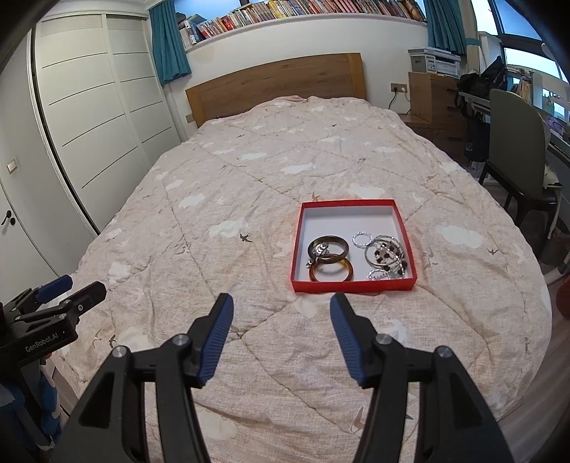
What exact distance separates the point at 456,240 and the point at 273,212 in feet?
1.388

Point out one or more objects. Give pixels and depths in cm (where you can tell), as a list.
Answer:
- beaded bracelet [387,255]
- red box [400,229]: 38.2 cm
- dark bangle [328,248]
- amber bangle [330,272]

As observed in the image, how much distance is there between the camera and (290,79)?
4.798 feet

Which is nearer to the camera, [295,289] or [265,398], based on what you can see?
[265,398]

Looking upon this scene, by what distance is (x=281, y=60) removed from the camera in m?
1.368

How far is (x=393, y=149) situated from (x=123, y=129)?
5.549ft

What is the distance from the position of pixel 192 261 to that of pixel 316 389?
0.368m

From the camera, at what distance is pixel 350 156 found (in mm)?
715

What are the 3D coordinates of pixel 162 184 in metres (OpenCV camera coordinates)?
(-0.570, -0.264, 0.911)

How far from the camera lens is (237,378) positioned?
0.863 ft

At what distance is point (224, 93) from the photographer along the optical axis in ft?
5.155

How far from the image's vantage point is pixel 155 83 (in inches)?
55.32

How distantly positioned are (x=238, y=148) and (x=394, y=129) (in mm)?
770

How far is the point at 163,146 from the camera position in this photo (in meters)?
1.648

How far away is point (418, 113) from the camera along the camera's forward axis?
1.391m

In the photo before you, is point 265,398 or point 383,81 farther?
point 383,81

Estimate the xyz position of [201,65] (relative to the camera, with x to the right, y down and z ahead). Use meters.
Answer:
(-0.730, -1.584, 1.418)
